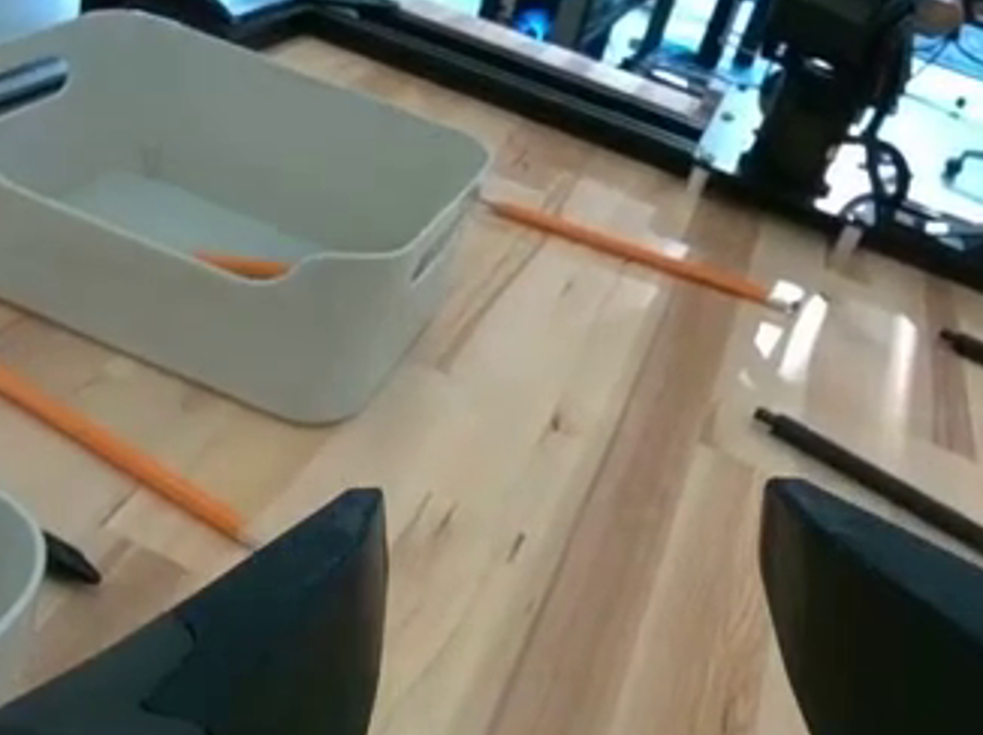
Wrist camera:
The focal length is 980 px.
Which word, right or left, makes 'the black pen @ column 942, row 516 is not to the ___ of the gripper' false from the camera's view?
right
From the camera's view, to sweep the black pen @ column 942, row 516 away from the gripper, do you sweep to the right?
yes
